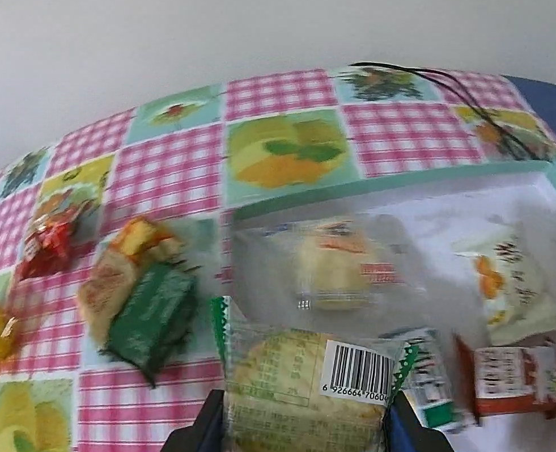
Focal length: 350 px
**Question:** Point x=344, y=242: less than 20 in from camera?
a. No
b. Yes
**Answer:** b.

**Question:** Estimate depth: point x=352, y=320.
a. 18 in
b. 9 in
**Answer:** b.

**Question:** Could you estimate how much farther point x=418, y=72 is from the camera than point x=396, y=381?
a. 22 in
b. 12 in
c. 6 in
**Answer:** b.

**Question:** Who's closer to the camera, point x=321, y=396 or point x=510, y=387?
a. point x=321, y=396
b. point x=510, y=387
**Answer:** a.

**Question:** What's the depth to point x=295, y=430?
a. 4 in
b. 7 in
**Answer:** a.

